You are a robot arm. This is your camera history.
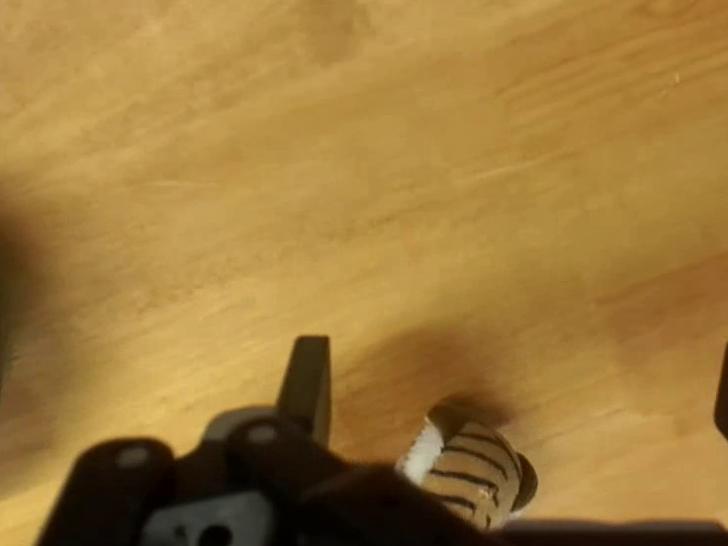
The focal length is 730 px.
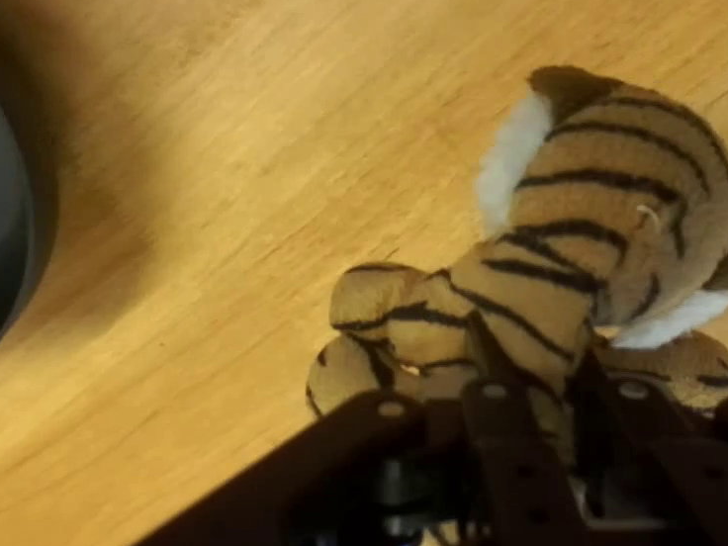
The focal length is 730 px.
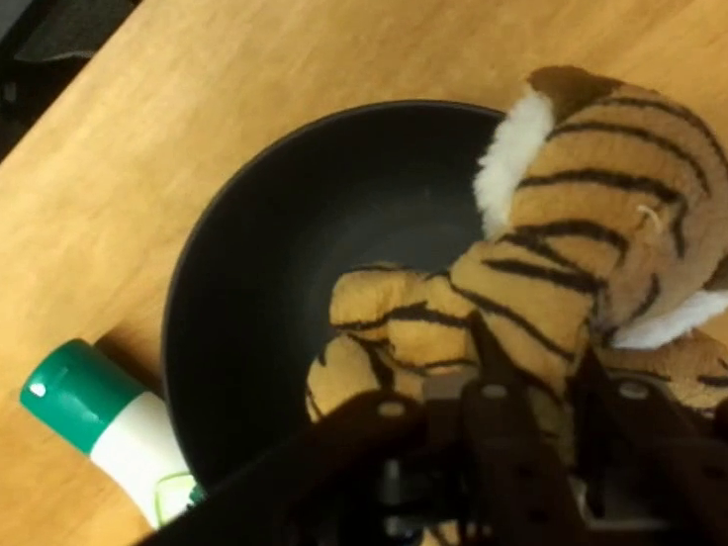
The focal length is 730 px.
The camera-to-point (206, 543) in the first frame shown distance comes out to 114 mm.
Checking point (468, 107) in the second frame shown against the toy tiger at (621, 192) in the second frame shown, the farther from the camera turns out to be point (468, 107) in the second frame shown.
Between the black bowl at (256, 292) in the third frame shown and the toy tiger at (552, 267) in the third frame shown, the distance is 161 mm.
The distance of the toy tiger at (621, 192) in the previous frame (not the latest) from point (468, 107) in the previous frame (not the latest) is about 175 mm.
